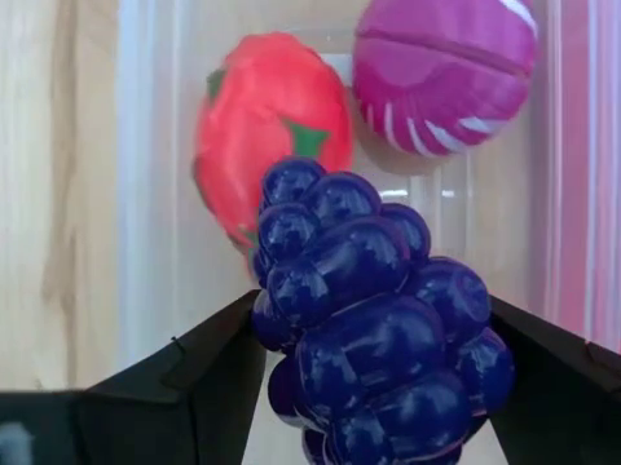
**Work out which of the purple striped ball at column 444, row 65 and the spot at column 32, row 43 is closer to the camera.**
purple striped ball at column 444, row 65

**How far is the red strawberry at column 271, row 129 from the purple striped ball at column 444, row 65? Report lengths in millimeters.**
48

**how far away is the spot at column 32, row 43 from the spot at column 523, row 96
Report lengths in millimeters.**
177

**Is the red strawberry at column 271, row 129 nearer than 40 millimeters to the camera or not? (Y/N)**
N

**Looking at this photo, what's the depth of the spot at column 221, row 109? Report lengths in millimeters.**
111

